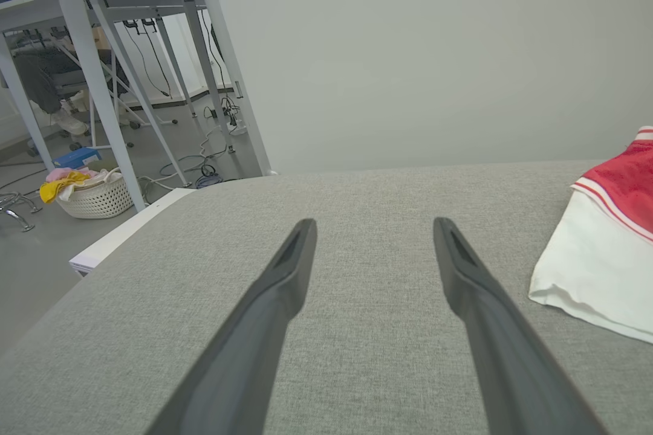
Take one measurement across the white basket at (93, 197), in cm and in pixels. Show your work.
True size ≈ 13.4 cm
Opposite edges: (88, 186), (103, 218)
Size in pixels = sqrt((103 - 88)^2 + (218 - 186)^2) = 35 px
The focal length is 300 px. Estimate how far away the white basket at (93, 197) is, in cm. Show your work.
Depth = focal length * true size / size in pixels = 300 * 13.4 / 35 = 114.9 cm
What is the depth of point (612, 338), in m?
0.176
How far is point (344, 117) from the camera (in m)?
0.630
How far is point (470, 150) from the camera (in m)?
0.630
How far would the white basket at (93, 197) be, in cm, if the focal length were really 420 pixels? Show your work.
Depth = focal length * true size / size in pixels = 420 * 13.4 / 35 = 160.8 cm
